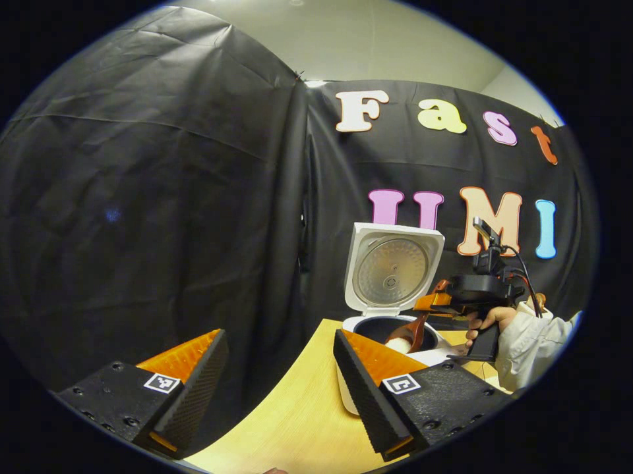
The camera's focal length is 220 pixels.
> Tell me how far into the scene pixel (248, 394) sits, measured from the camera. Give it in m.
0.621 m
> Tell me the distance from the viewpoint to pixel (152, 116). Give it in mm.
237 mm
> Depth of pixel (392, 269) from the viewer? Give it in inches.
18.9 in
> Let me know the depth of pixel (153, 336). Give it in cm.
28.9 cm
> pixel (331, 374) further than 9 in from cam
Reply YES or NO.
YES
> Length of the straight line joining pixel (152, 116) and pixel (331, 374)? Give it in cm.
74.4 cm
